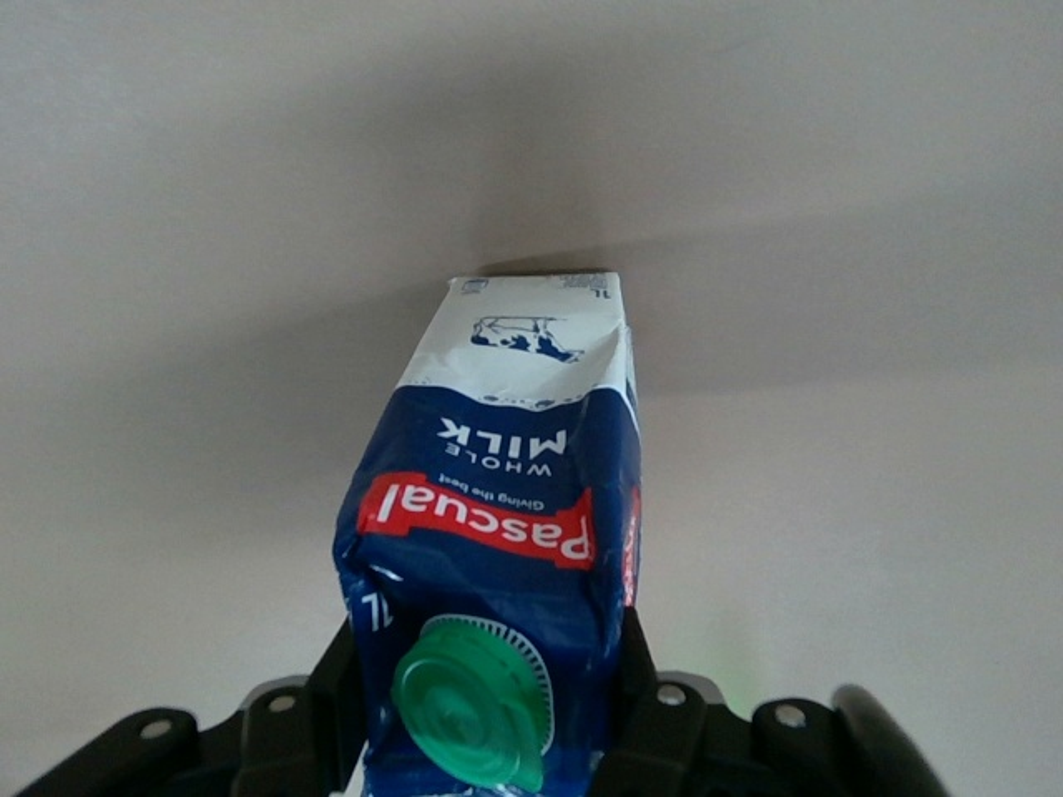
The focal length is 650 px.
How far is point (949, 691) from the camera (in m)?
0.44
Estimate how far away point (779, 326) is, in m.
0.30
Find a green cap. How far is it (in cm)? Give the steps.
Pixel: (472, 699)
Endpoints: (392, 689), (551, 714)
Apparent size = √((551 - 392)² + (714 - 689)²) = 161 px
Physical size ≈ 3.1 cm
Distance from the camera = focal length · physical size / apparent size = 650 · 3.1 / 161 = 12.5 cm
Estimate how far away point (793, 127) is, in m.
0.25
